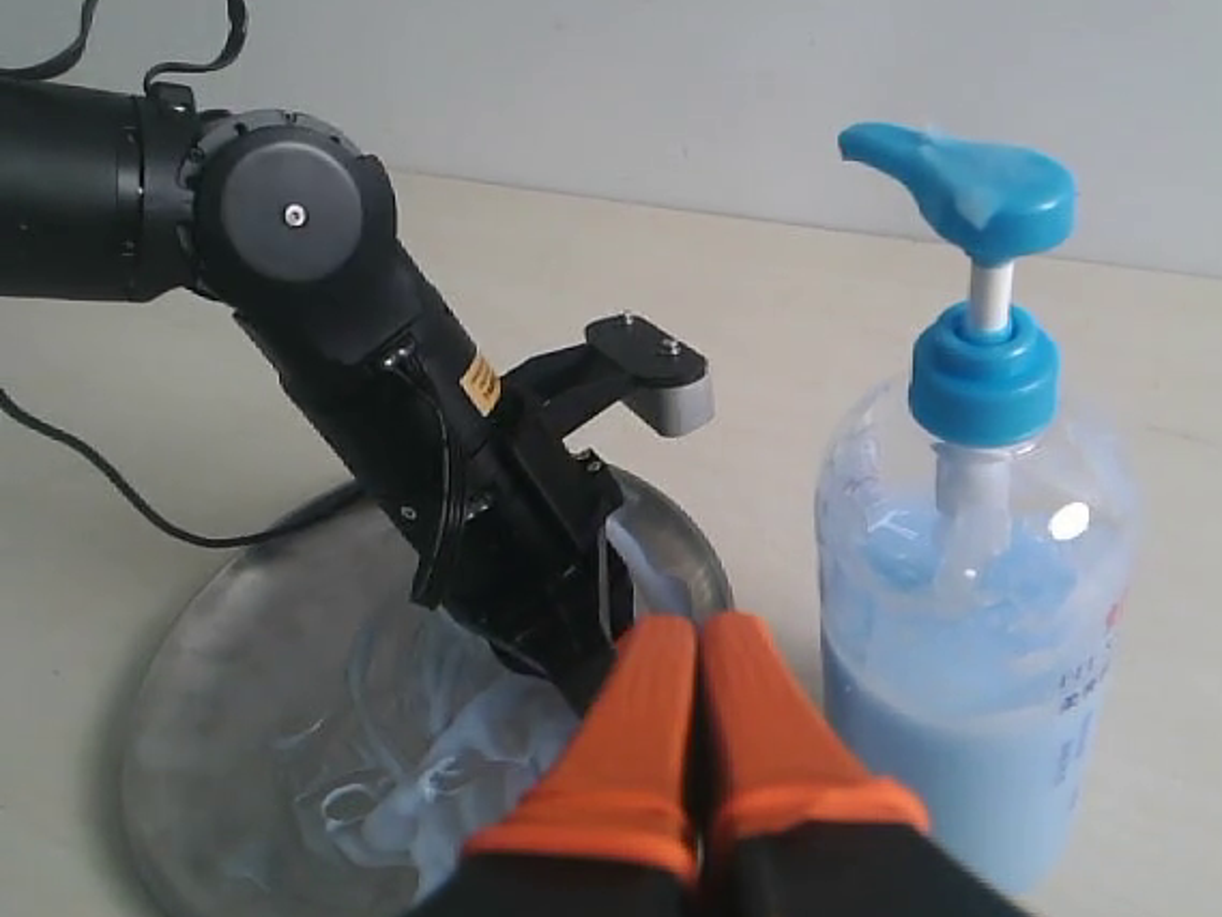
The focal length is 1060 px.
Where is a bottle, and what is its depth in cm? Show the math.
Location: (976, 497)
Edges: (817, 499), (1134, 522)
Apparent size = sqrt((1134 - 817)^2 + (522 - 499)^2) = 318 px
Physical size: about 8.2 cm
Depth = focal length * physical size / apparent size = 1060 * 8.2 / 318 = 27.3 cm
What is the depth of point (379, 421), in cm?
33.4
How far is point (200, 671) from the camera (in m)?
0.47
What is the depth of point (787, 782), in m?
0.08
